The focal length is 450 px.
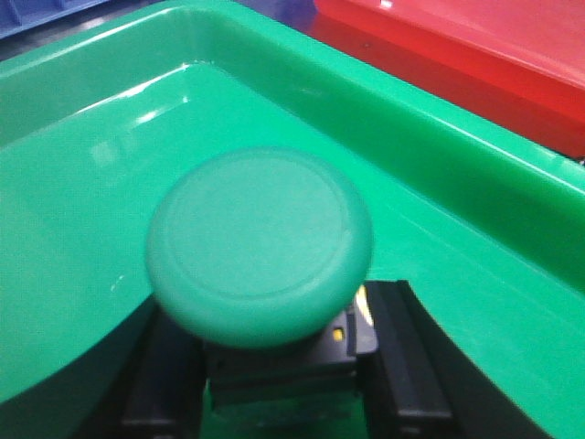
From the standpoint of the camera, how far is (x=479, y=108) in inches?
7.92

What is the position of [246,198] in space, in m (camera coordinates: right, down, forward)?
(-0.006, 0.000, 0.075)

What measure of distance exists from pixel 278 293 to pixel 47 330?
0.123 metres

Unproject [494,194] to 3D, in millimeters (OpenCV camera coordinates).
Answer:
(74, -2, 157)

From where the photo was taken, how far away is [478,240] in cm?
16.6

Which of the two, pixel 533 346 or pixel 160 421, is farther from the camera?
pixel 533 346

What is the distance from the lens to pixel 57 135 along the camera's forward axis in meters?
0.225

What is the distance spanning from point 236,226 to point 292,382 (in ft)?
0.131

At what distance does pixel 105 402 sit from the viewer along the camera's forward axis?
0.069m

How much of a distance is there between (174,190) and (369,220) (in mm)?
34

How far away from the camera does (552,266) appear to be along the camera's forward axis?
151mm

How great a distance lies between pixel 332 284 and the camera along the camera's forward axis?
6.6 centimetres

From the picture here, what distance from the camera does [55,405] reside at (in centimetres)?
6.7

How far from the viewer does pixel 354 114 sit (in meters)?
0.193

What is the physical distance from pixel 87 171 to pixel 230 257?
0.525ft

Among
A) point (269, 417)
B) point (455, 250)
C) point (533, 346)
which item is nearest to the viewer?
point (269, 417)

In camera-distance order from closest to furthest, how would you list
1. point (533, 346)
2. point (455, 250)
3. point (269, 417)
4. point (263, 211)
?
point (263, 211) < point (269, 417) < point (533, 346) < point (455, 250)

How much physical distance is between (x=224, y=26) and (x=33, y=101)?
0.331 feet

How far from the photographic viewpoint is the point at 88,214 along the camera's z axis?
18.8 centimetres

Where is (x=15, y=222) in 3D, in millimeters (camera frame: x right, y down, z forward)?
(-108, 10, 187)

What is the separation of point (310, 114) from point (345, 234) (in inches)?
5.91

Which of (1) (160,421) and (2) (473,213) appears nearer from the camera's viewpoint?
(1) (160,421)

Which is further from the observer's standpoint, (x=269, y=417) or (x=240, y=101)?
(x=240, y=101)
